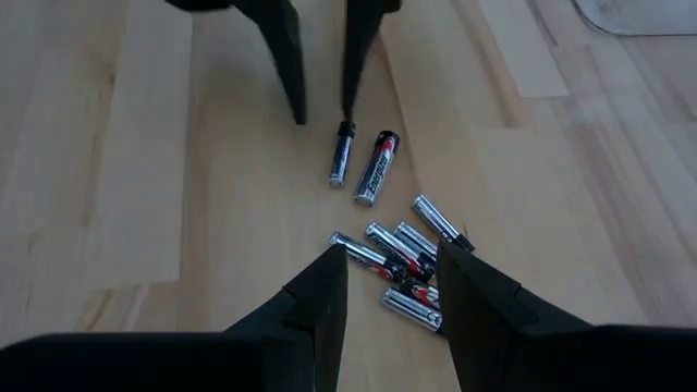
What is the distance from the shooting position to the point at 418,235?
195mm

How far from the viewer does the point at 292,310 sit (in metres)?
0.07

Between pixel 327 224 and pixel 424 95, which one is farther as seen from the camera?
pixel 424 95

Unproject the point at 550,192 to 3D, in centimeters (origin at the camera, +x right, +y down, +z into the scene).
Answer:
(12.8, -0.3, 22.5)

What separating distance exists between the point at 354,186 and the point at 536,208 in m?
0.11

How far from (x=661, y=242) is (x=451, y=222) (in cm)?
13.5

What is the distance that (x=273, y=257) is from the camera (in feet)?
0.62

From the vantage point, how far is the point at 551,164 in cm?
23.5

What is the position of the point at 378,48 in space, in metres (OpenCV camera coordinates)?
(0.021, -0.111, 0.263)

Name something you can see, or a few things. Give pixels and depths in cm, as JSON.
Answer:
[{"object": "slim silver battery", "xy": [340, 156], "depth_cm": 21.3}]

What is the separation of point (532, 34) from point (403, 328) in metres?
0.26

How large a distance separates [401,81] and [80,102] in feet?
0.68

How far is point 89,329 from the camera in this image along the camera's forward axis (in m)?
0.17

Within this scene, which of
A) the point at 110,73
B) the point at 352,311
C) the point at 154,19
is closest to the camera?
the point at 352,311

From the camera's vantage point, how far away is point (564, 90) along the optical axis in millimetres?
265

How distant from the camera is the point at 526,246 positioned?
207mm

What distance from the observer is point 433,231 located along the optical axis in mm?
204

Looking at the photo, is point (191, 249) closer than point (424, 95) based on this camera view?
Yes
